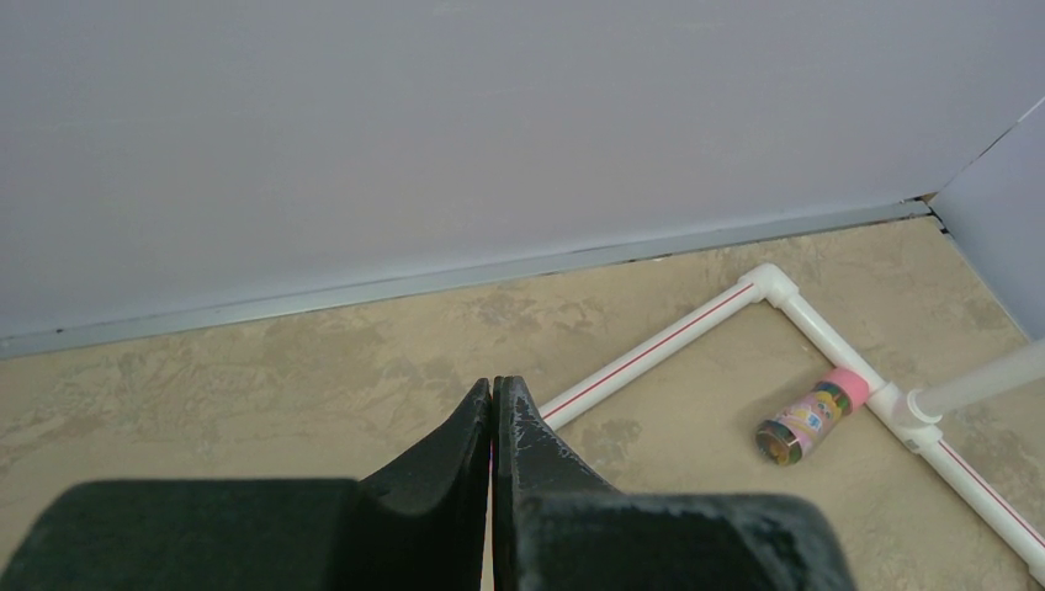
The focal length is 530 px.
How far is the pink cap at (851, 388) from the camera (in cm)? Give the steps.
Actual size ≈ 4.1 cm
Edges: (832, 371), (866, 401)
Size in pixels = √((866 − 832)² + (401 − 371)²) = 45 px
Distance from the camera = focal length × actual size / size in pixels = 530 × 4.1 / 45 = 48.3 cm
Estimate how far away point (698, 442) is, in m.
0.501
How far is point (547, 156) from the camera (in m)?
0.475
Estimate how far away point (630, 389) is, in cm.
52.1
